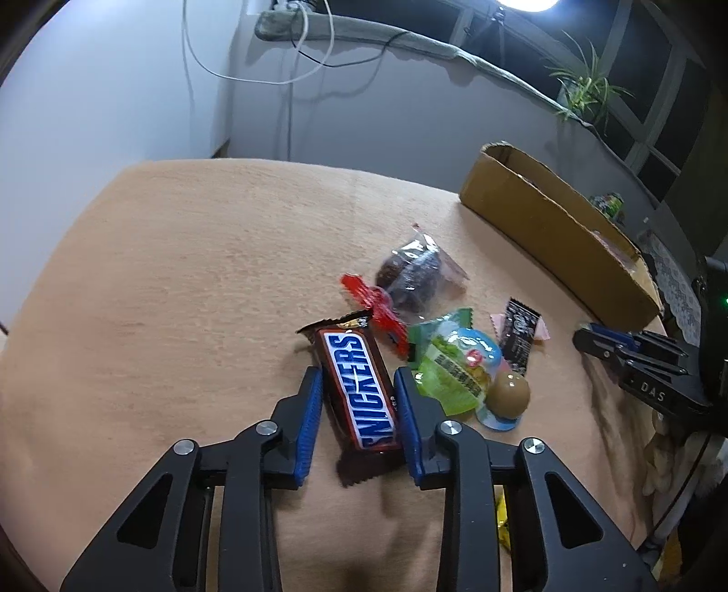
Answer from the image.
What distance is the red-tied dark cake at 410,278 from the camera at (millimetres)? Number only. 146
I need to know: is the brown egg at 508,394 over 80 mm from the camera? Yes.
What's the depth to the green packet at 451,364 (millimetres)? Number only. 130
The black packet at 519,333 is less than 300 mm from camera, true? Yes.
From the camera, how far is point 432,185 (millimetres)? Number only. 678
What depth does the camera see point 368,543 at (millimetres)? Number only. 83
